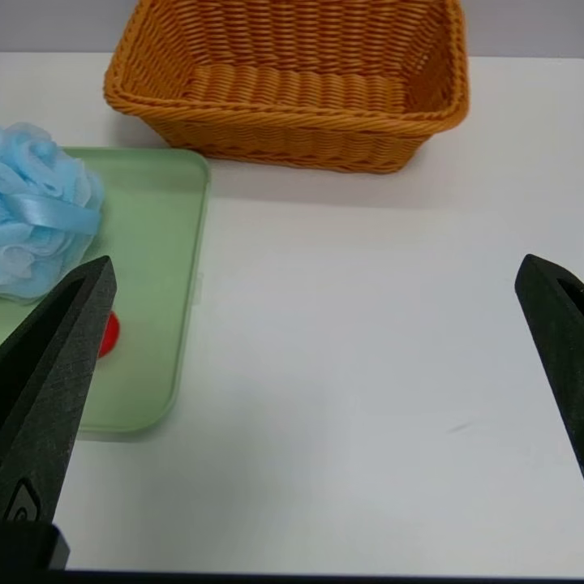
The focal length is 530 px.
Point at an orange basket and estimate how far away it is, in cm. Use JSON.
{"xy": [316, 83], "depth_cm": 53.2}
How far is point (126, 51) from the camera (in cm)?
44.8
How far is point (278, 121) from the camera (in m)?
0.401
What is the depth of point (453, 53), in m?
0.430
